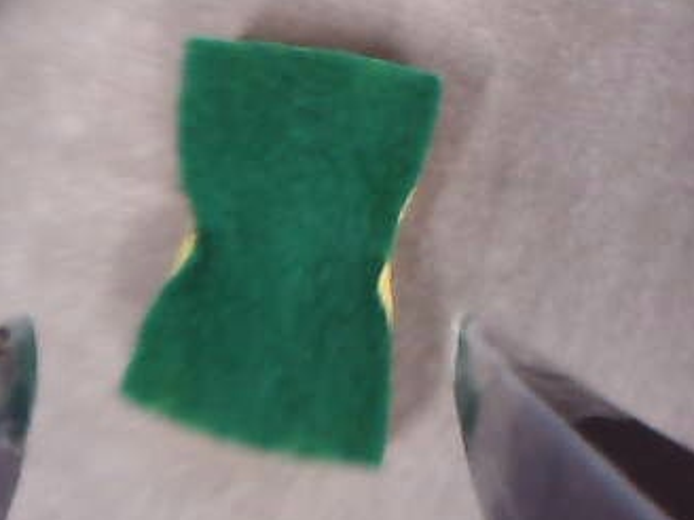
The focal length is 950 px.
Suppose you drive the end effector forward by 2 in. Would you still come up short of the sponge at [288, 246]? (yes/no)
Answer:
yes
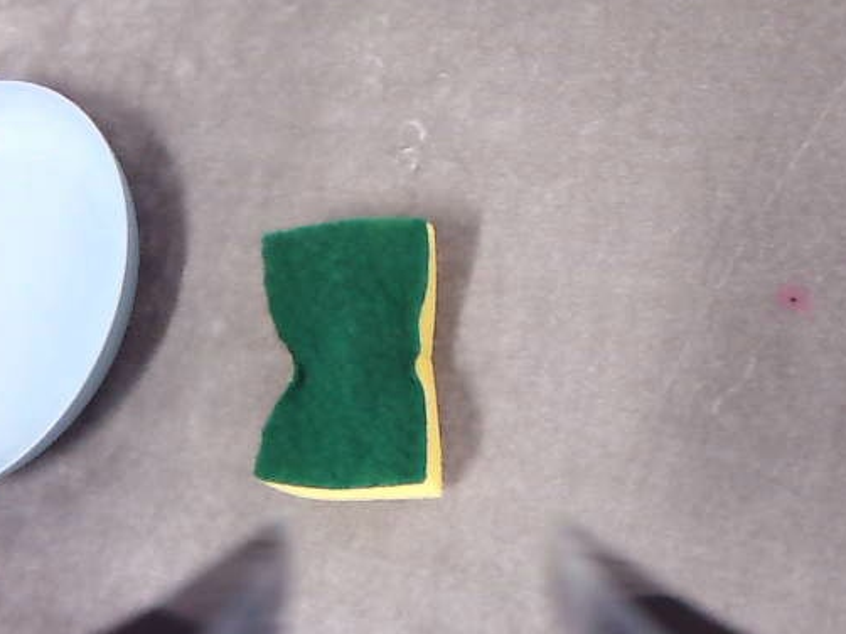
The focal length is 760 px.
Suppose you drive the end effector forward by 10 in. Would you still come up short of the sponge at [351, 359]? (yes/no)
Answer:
no
